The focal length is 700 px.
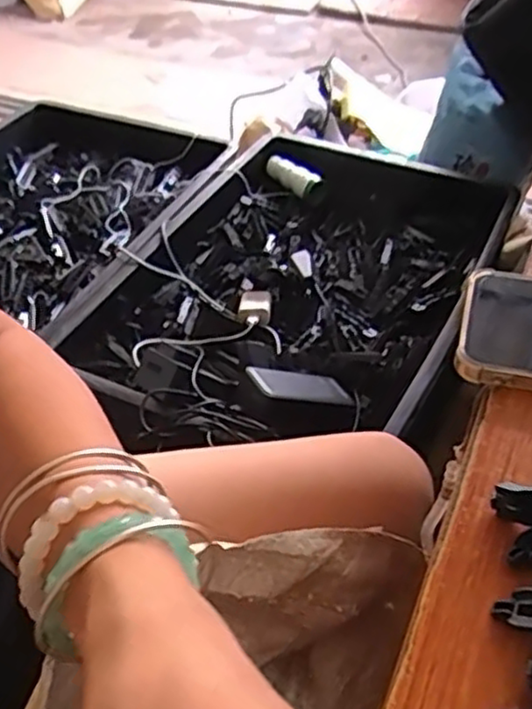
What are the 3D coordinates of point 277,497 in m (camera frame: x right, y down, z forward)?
(0.008, 0.095, 0.447)

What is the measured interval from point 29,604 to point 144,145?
106.7cm

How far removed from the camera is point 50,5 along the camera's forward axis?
242.7cm

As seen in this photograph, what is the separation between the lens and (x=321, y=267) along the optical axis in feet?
3.28

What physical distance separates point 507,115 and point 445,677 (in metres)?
0.95

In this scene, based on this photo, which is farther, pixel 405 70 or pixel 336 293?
pixel 405 70

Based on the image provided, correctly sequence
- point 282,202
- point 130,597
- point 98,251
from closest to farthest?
point 130,597 < point 98,251 < point 282,202

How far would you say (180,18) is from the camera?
235.3cm

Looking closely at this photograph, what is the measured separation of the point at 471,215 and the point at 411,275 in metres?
0.14

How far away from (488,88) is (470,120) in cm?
6.0

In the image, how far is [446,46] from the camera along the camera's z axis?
85.64 inches

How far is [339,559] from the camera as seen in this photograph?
0.32 metres

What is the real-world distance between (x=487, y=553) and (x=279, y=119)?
3.977 feet

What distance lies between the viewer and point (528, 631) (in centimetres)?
24.9

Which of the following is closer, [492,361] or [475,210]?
[492,361]

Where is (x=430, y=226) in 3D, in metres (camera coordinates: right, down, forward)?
(0.243, -0.182, 1.053)

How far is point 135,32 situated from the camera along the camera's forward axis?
239.3cm

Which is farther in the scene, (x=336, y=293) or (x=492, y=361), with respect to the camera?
(x=336, y=293)

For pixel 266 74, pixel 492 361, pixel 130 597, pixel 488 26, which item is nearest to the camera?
pixel 130 597

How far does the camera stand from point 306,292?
93.3cm

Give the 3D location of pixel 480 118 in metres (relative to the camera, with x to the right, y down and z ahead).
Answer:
(0.322, -0.345, 1.086)

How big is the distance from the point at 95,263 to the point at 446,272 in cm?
48.7

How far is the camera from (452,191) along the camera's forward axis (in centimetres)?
103.6
